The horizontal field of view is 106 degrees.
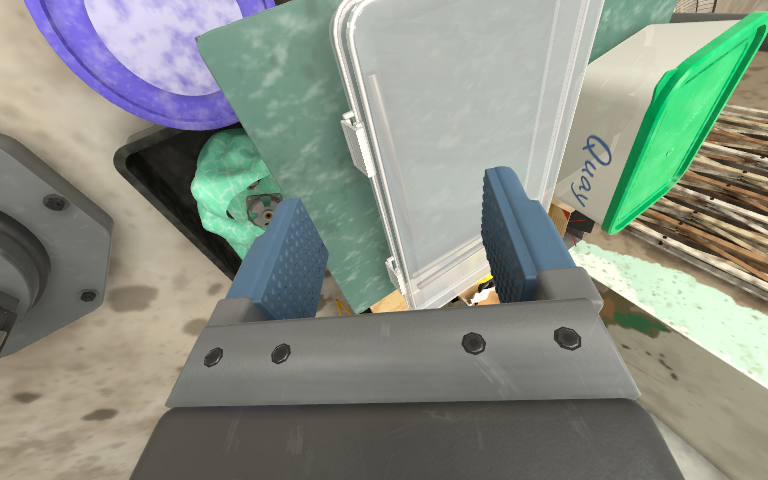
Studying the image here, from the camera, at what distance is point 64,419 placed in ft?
2.136

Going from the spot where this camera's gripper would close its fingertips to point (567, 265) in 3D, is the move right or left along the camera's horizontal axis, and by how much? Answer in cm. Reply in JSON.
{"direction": "right", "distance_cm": 4.2}

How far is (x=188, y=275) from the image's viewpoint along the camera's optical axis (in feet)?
2.014

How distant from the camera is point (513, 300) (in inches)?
3.45

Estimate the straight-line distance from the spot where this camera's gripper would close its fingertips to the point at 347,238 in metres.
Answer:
0.119

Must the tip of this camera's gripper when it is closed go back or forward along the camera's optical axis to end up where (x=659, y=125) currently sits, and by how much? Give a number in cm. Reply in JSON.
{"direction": "forward", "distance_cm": 10.7}

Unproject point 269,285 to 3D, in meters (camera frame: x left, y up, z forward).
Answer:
(0.037, -0.015, 0.094)

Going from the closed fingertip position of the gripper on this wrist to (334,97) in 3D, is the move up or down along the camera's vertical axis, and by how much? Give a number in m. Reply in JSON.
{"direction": "up", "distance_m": 0.076}

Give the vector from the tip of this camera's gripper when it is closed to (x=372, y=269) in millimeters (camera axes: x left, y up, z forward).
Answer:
(16, -39, 153)

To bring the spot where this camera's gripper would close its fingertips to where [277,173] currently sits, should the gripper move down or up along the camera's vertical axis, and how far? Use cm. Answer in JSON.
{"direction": "up", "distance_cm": 3.2}

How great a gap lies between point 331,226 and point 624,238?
1.024 m

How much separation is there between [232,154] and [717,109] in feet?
1.909

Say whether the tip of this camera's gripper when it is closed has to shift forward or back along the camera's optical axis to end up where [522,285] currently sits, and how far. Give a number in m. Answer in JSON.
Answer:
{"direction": "back", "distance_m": 0.052}

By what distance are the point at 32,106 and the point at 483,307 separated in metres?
0.605

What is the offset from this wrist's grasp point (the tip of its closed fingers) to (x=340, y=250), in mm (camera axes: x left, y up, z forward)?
(42, -19, 117)

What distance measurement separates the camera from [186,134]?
475 mm

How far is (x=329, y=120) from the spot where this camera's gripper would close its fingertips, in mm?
91

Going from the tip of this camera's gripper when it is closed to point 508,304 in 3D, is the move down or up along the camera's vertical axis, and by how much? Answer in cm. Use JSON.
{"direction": "down", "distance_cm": 2.5}

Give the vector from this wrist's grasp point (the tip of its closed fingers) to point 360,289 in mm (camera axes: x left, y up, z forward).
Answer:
(29, -60, 160)

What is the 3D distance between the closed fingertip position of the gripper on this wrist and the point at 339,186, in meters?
0.094
